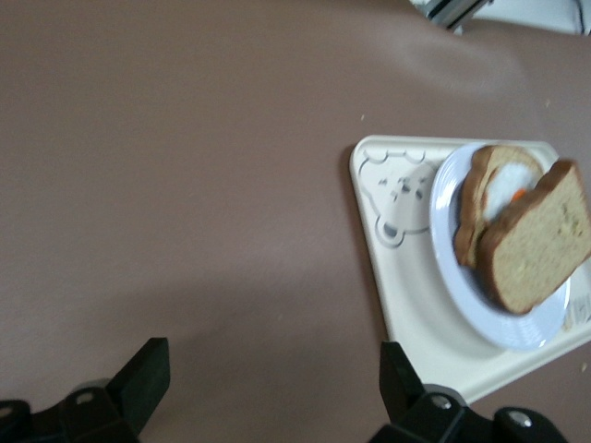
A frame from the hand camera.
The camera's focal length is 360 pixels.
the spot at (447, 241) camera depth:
37 cm
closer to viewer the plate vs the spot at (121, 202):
The spot at (121, 202)
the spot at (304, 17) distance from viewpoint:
37 cm
